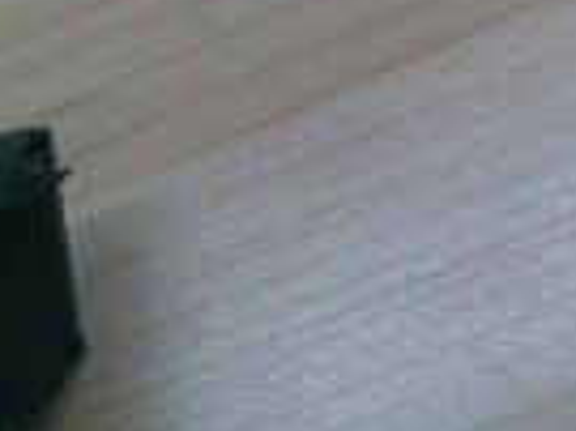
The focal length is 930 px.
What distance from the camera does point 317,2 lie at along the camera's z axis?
11.4 cm

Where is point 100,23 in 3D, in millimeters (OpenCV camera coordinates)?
(-23, -24, 117)

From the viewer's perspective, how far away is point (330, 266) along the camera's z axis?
102mm

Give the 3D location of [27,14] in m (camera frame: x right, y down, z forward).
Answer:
(-0.032, -0.025, 0.119)

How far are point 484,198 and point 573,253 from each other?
0.038 feet

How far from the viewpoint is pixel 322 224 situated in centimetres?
10.4

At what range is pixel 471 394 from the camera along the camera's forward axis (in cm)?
9.5

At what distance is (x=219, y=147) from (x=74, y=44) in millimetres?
24

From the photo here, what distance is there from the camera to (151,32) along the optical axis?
4.54 inches

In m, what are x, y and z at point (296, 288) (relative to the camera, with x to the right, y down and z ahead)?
(0.001, 0.008, 0.102)

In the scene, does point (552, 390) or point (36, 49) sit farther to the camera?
point (36, 49)

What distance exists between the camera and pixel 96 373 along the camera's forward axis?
0.335 ft

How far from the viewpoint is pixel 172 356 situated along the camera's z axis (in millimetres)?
102

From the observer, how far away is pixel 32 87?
0.12 m

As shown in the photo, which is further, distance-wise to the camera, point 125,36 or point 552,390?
point 125,36

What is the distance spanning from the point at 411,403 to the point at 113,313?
0.03 metres

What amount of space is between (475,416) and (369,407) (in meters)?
0.01

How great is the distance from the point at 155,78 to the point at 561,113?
0.05 meters

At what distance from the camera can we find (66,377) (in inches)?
4.02
